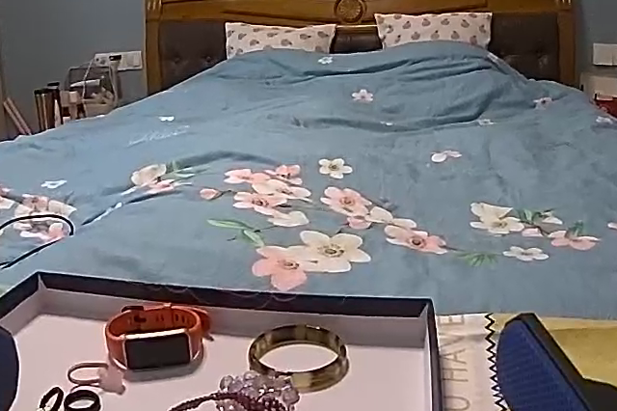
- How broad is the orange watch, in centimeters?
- about 6.6 centimetres
